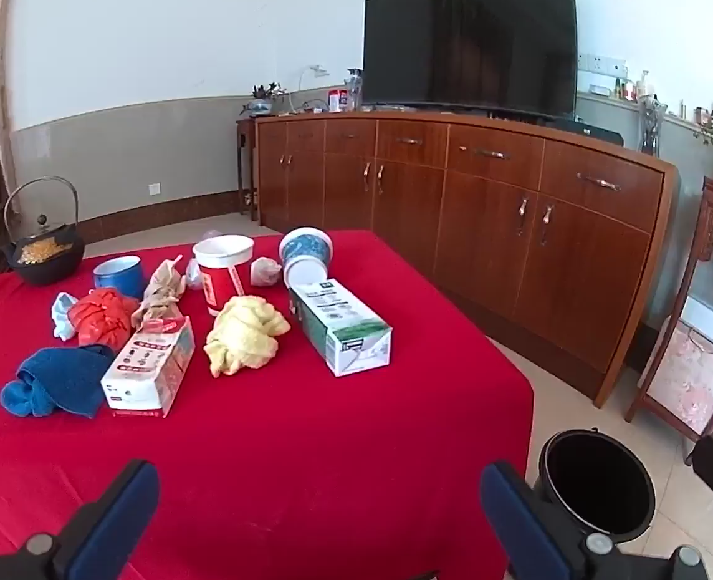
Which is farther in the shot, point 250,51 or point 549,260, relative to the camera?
point 250,51

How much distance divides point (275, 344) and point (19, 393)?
0.825 feet

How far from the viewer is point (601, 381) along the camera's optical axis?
3.306 feet

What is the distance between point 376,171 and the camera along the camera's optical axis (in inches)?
63.95

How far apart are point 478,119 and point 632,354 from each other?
3.513ft

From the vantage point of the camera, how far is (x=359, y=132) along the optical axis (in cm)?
163.2

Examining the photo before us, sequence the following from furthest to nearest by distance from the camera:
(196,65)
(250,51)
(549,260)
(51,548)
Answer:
(250,51) → (196,65) → (549,260) → (51,548)

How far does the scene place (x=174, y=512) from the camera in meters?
0.27

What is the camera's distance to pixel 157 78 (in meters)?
2.18

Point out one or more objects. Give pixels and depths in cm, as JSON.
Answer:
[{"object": "blue cloth", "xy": [59, 380], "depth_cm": 24.2}, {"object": "tipped blue-and-white cup", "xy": [305, 256], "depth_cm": 46.1}, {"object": "blue mug", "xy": [118, 274], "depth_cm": 42.0}, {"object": "green-and-white carton", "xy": [343, 327], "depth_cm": 32.9}, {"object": "red-and-white paper cup", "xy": [222, 274], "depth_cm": 39.2}, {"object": "red tablecloth", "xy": [265, 477], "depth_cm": 28.0}]

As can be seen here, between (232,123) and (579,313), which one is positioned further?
(232,123)

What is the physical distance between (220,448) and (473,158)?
4.094 feet

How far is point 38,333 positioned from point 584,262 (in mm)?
1275

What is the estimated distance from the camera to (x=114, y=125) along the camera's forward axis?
210.9cm

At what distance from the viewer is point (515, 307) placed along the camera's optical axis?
123.7 cm

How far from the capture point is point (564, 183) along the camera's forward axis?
1001 mm

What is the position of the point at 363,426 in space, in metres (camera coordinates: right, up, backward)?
(0.007, -0.109, -0.292)

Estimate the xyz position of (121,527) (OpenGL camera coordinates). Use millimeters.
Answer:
(-58, -57, -67)
